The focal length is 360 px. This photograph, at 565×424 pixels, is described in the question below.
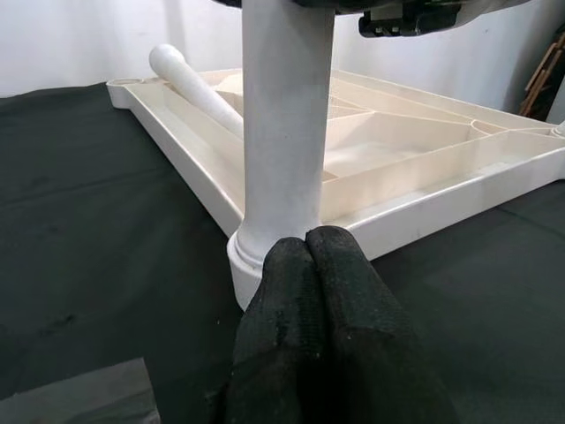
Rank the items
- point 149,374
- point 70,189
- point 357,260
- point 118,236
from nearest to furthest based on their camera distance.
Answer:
point 357,260
point 149,374
point 118,236
point 70,189

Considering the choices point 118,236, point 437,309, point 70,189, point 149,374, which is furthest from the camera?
point 70,189

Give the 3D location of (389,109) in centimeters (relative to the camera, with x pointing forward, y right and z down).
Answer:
(41.1, 12.6, -12.1)

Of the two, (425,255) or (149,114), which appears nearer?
(425,255)

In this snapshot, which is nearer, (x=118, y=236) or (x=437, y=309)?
(x=437, y=309)

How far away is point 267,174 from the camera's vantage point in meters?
0.134

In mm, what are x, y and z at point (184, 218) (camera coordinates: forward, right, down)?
(254, -68, 3)

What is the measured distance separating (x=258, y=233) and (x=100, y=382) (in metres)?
0.089

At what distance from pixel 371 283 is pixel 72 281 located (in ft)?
0.618

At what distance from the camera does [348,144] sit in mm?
363

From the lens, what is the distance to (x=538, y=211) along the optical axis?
10.43 inches

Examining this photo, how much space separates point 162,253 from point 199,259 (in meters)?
0.024

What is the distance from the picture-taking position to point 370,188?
0.793 feet

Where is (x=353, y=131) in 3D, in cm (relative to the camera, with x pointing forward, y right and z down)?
(36.0, 7.3, -8.4)

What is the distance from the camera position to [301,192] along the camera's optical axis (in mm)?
136

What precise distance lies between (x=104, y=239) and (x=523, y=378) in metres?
0.240

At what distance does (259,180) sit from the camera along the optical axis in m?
0.137

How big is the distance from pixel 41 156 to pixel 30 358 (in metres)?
0.267

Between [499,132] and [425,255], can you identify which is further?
[499,132]

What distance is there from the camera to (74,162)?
342 mm

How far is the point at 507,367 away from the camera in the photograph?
153 millimetres

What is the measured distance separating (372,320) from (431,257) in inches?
6.77

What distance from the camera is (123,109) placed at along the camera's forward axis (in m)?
0.477
